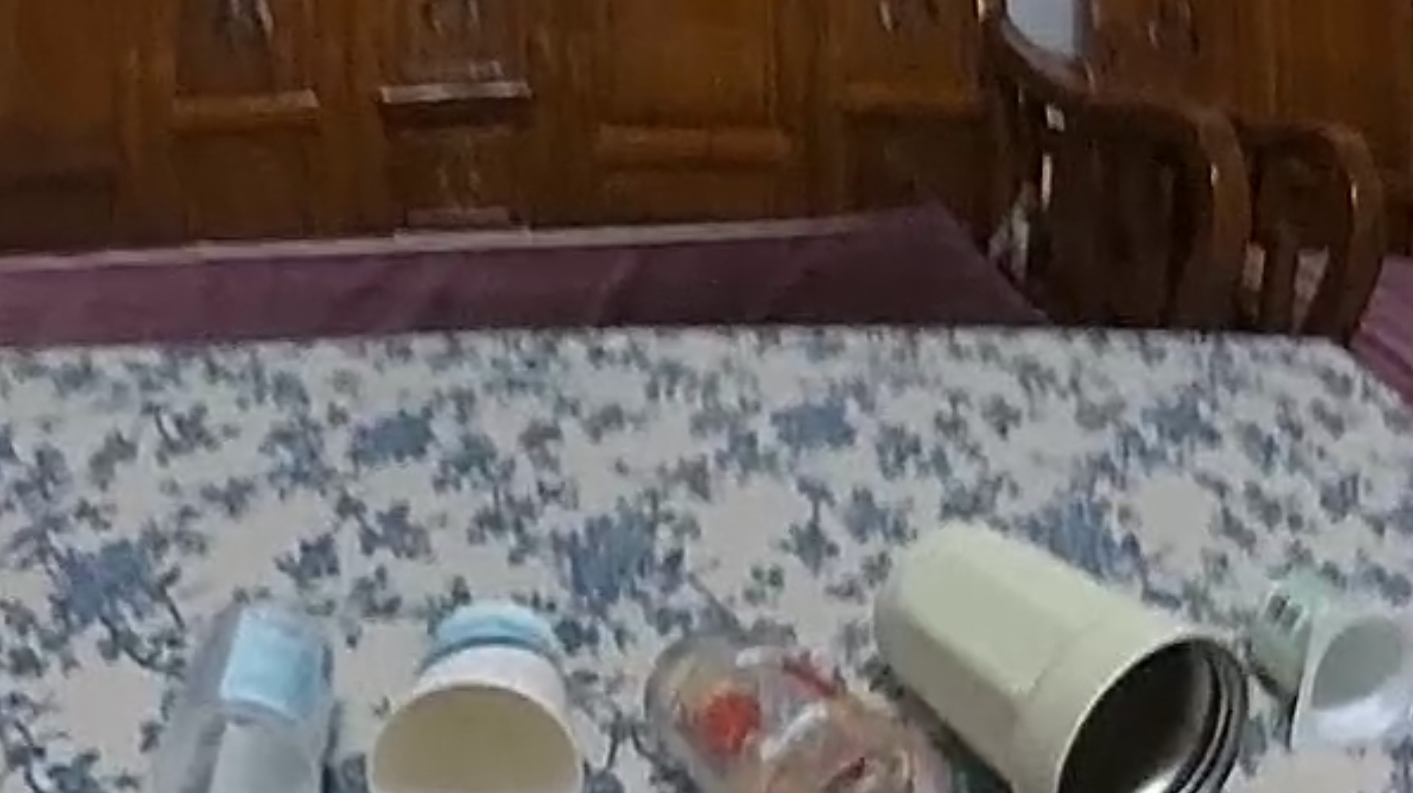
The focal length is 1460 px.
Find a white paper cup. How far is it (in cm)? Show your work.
Pixel: (478, 765)
Endpoints: (406, 692), (583, 789)
Span in the image = sqrt((583 - 406)**2 + (789 - 692)**2) = 202 px
Real span ~ 6.7 cm
Depth = focal length * real span / span in the image = 1460 * 6.7 / 202 = 48.4 cm
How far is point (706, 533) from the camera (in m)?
0.696
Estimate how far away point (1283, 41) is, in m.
1.481
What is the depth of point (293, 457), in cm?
76.7
